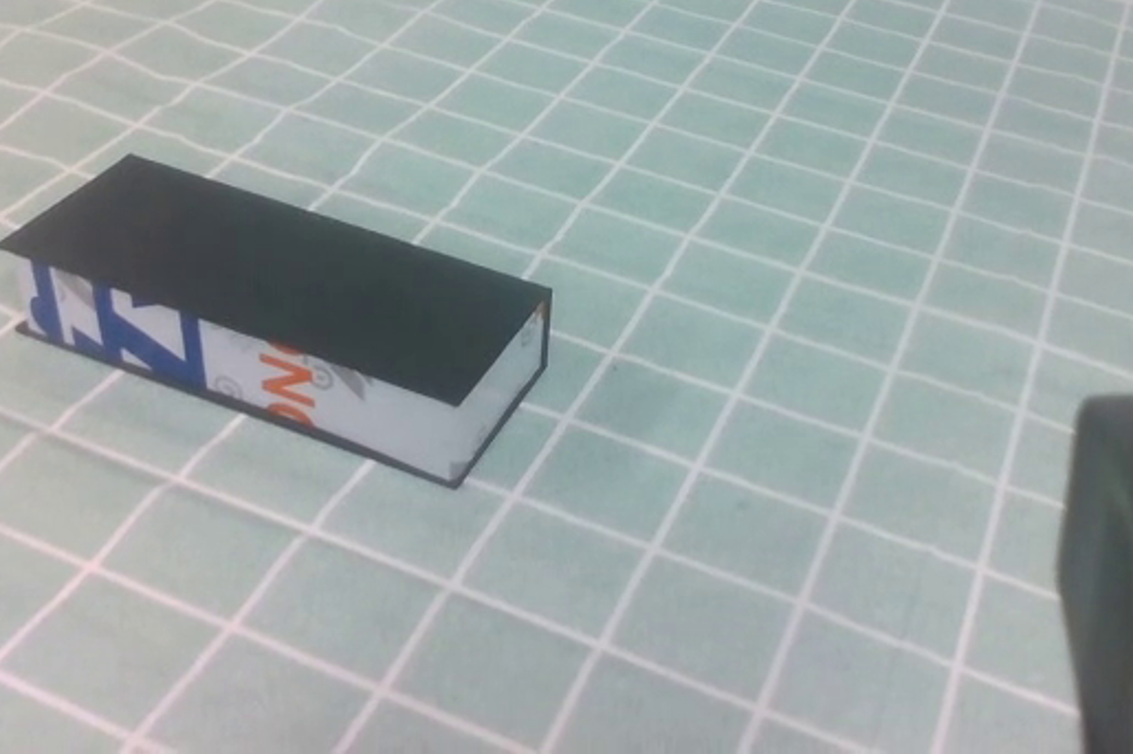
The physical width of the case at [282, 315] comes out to 8 cm.
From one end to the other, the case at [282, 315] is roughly 18 cm.
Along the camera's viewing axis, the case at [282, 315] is 45 cm out.
